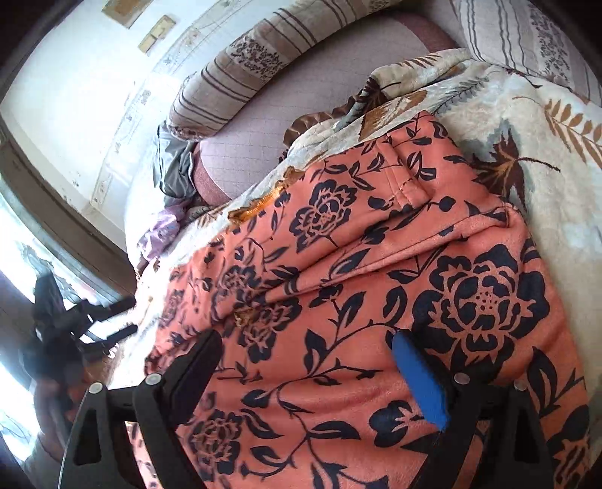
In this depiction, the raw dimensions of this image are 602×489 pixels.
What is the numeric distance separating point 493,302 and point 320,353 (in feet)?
0.345

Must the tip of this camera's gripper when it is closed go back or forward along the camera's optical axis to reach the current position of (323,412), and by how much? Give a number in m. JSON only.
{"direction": "back", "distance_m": 0.023}

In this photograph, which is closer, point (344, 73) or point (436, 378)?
point (436, 378)

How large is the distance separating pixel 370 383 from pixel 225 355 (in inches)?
5.76

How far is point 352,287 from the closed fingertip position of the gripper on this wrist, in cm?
4.5

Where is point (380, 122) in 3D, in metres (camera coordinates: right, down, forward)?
(0.119, -0.225, 0.303)

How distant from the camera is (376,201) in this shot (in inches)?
6.78

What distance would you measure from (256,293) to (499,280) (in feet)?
0.646

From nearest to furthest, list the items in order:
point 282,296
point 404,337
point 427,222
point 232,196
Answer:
point 404,337, point 427,222, point 282,296, point 232,196

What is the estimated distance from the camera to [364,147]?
0.221 metres

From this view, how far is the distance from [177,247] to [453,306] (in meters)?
0.680

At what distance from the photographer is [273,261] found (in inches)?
8.50

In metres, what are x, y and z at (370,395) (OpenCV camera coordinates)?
(0.032, 0.065, 0.100)

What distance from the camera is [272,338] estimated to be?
0.172 m

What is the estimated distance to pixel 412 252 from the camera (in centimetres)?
13.2

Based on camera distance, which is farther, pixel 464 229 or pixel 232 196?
pixel 232 196

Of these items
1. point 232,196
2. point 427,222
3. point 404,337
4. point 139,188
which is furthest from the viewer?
point 139,188

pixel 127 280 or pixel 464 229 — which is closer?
pixel 464 229

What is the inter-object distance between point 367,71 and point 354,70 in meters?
0.025

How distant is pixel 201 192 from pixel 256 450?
2.110ft

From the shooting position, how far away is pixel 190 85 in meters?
0.330

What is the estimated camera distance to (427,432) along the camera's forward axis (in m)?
0.069

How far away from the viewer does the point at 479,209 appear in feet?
0.341

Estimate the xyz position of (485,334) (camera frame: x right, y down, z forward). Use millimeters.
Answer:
(83, 32, 80)

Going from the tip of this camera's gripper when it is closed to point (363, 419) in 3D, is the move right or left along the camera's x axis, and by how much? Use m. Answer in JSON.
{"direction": "right", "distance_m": 0.028}

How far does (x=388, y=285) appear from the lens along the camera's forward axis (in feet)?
0.449

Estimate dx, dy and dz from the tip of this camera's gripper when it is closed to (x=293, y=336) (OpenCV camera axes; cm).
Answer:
(-0.9, 1.4, 3.1)
